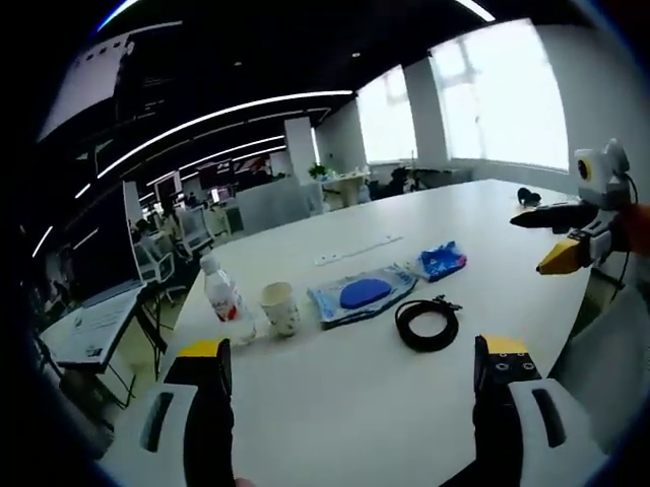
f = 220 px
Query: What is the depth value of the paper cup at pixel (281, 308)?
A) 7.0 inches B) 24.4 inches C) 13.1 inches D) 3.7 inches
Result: C
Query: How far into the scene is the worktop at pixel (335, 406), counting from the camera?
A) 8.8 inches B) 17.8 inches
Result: A
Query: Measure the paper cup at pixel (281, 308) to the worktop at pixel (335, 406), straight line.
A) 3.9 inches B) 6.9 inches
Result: B
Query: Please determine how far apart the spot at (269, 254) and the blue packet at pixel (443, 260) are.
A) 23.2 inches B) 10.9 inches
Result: A
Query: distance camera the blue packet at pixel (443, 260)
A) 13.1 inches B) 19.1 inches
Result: B
